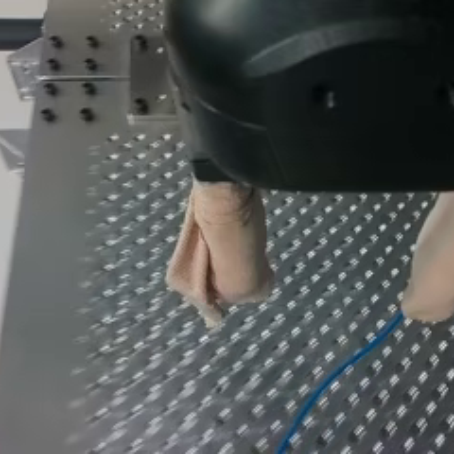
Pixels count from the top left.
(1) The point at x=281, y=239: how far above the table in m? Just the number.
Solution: 0.000
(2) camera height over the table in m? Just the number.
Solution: 0.351
